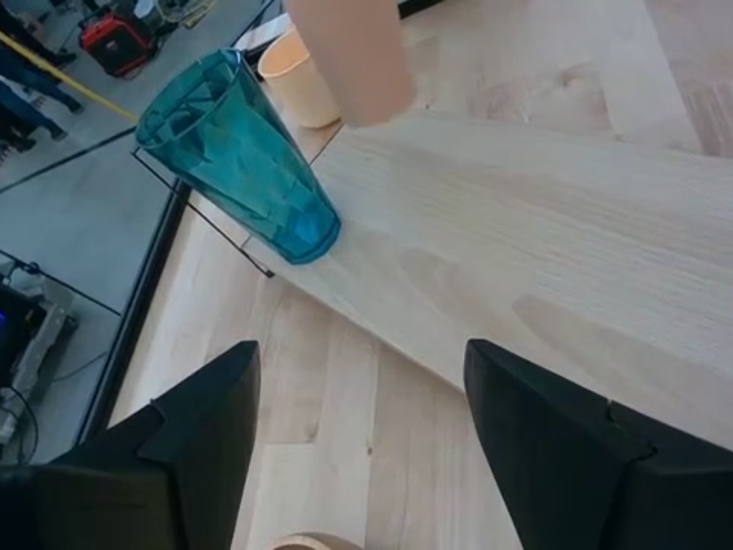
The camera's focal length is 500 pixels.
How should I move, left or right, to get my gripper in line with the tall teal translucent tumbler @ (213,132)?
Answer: Left
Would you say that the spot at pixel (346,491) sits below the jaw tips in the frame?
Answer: Yes
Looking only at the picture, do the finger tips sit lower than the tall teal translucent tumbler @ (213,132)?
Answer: Yes
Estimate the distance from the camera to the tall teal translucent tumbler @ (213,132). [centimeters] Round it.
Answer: Approximately 30 cm
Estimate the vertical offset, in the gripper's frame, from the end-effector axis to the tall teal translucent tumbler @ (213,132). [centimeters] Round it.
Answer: Up by 4 cm
